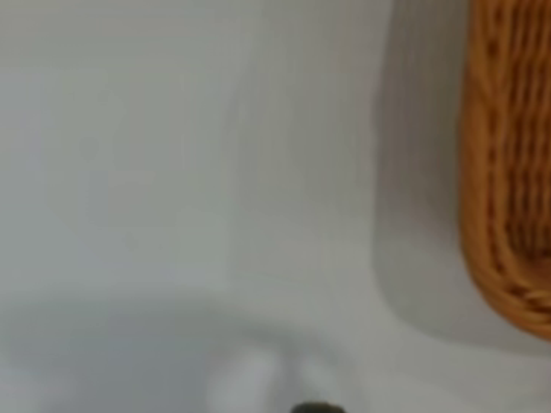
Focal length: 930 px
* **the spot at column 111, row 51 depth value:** 398 mm
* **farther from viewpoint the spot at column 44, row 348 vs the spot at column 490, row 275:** the spot at column 44, row 348
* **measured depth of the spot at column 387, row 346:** 392 mm
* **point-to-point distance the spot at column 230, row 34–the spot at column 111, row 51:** 51 mm
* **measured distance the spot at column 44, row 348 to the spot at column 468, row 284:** 179 mm
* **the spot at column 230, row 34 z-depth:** 406 mm
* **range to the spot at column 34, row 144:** 388 mm
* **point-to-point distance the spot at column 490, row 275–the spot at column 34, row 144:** 195 mm
